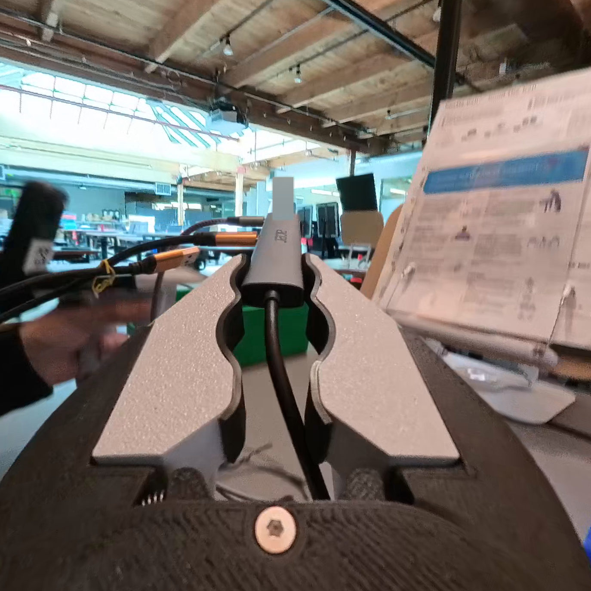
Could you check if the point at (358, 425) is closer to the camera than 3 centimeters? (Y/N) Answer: N
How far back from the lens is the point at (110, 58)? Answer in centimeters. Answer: Depth: 464.8 centimeters.
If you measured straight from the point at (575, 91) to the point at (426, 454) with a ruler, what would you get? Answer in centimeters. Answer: Approximately 69.2 centimeters.
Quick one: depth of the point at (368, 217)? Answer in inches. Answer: The point at (368, 217) sits about 86.1 inches away.
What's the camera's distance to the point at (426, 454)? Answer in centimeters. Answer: That's 6.6 centimeters.
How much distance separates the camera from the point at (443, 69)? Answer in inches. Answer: Around 35.2 inches.
